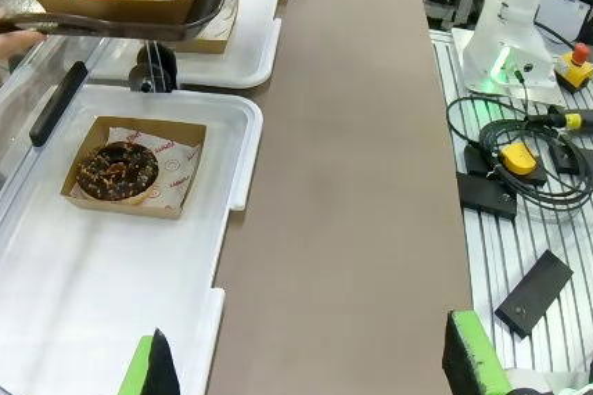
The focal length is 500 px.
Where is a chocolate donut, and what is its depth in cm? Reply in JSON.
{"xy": [121, 171], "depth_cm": 55.1}
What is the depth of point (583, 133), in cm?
86.7
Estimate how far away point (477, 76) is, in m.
0.959
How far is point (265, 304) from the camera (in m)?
0.482
